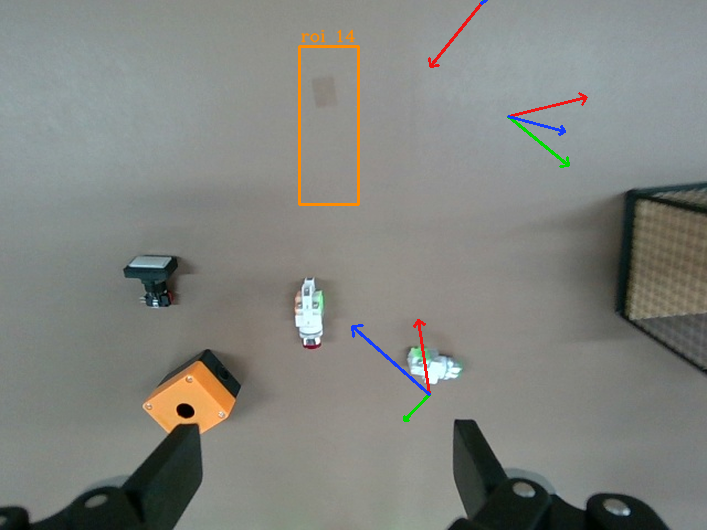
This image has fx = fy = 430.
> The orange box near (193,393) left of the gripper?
Yes
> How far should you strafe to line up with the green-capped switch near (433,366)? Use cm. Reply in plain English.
The horizontal offset in the image from the tool tip to the green-capped switch near (433,366) is 10.1 cm right.
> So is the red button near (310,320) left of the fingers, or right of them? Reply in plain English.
To line up with the red button near (310,320), the gripper must shift left.
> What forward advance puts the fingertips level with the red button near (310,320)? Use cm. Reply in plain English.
Along where the gripper points, the separation between its tips and the red button near (310,320) is 33.0 cm.
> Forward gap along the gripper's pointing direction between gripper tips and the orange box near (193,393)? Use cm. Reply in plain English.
Moving straight along its axis, the tool tip reaches the level of the orange box near (193,393) after 31.6 cm.
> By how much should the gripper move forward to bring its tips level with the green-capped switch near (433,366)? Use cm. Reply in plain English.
Along where the gripper points, the separation between its tips and the green-capped switch near (433,366) is 34.3 cm.
